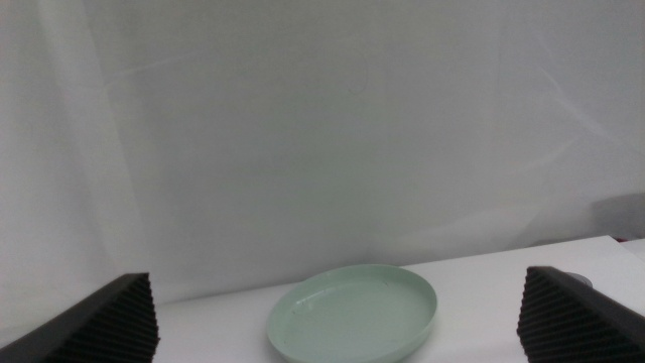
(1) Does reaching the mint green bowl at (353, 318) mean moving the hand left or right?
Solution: Right.
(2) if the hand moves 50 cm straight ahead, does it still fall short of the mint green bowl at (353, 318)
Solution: No.
